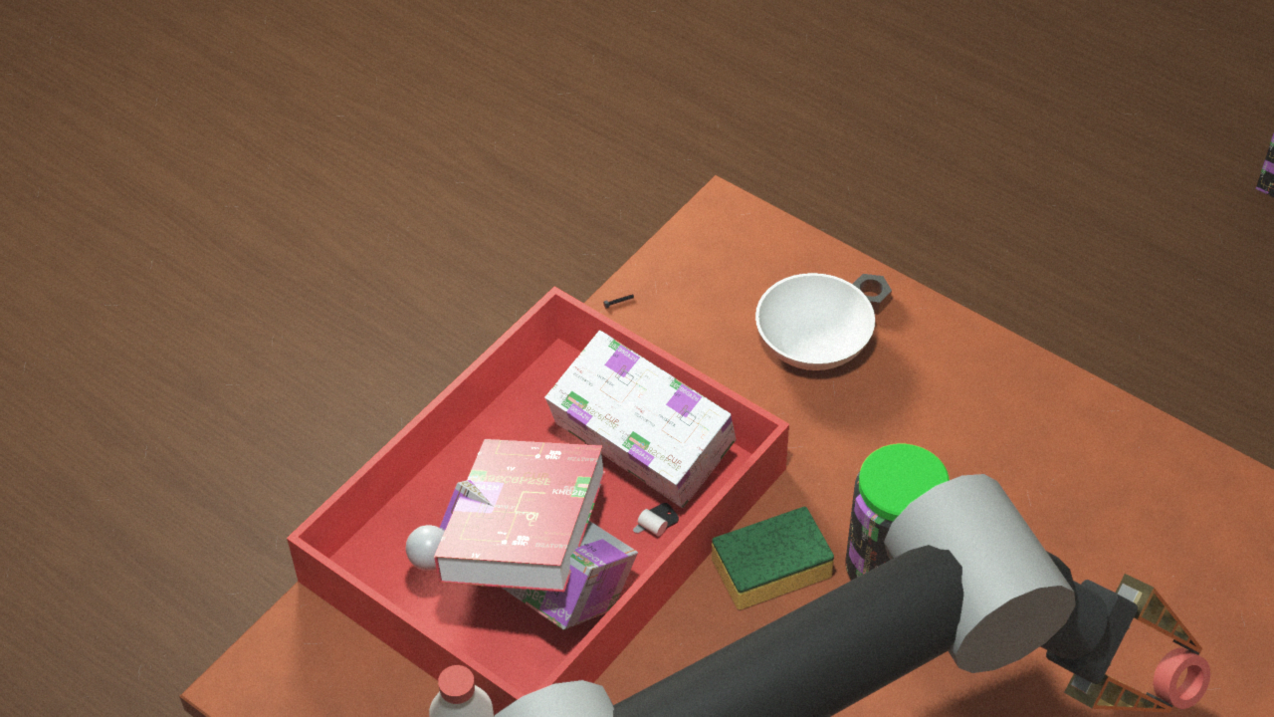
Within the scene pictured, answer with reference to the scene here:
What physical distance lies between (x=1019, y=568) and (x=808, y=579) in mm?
437

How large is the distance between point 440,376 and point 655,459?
1026 mm

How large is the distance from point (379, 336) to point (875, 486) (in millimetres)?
1288

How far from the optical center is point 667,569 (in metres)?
1.89

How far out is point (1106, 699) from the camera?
1.68 m

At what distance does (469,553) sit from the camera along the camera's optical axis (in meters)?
1.82

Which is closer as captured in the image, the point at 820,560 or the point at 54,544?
the point at 820,560

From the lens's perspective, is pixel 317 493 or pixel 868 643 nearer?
pixel 868 643

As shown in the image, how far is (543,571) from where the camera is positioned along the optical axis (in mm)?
1810

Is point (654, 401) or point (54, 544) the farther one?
point (54, 544)

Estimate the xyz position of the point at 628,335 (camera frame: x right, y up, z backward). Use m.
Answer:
(-0.009, 0.024, -2.053)

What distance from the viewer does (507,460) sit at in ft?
6.33

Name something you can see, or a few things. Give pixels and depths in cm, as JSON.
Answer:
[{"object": "cap", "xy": [652, 522], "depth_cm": 196.9}, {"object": "bowl", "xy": [814, 321], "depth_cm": 215.5}]

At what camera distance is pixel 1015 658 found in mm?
1584

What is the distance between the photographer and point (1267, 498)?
200.5cm

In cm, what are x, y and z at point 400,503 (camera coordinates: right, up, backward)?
(-23.7, -14.5, -201.0)

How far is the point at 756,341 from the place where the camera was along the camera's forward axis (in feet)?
7.03

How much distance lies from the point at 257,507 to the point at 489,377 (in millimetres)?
827
